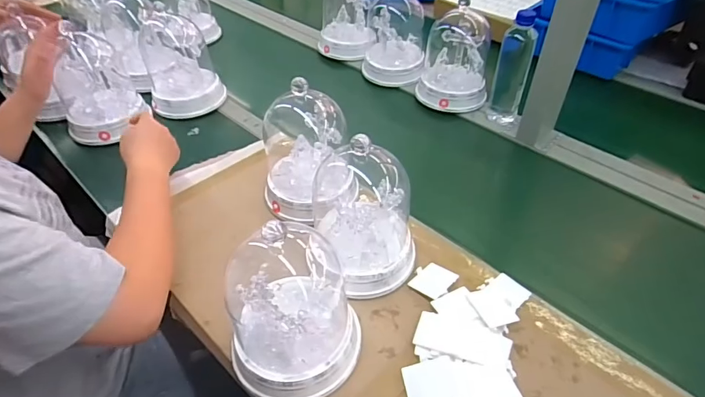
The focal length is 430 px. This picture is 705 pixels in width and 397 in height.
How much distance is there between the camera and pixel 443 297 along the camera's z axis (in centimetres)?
57.0

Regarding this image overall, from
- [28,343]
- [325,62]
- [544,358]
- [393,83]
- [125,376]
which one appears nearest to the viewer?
[28,343]

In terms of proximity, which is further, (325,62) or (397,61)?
(325,62)

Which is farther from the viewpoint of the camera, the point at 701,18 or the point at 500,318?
the point at 701,18

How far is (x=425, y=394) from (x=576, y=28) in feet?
2.014

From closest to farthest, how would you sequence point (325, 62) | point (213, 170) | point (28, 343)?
1. point (28, 343)
2. point (213, 170)
3. point (325, 62)

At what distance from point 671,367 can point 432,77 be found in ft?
2.909

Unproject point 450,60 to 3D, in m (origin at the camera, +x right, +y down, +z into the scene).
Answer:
(0.221, -0.309, 0.958)

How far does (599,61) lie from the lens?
3.286 ft

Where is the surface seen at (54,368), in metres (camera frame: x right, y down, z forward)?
(-0.419, 0.238, 0.619)

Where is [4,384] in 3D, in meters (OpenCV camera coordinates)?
(-0.453, 0.243, 0.577)

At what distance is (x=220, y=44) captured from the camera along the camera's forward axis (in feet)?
4.219

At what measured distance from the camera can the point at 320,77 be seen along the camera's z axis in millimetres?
1178

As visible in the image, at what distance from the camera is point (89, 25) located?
43.19 inches

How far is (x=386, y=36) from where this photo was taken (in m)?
0.993

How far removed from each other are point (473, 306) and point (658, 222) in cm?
47.8

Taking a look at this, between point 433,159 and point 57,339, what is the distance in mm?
850

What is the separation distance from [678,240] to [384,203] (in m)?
0.603

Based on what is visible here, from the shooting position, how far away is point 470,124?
954mm

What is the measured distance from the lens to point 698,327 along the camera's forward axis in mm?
882

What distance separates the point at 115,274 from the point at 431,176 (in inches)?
31.54

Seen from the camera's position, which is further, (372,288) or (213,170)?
(213,170)

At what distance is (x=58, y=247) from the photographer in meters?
0.464
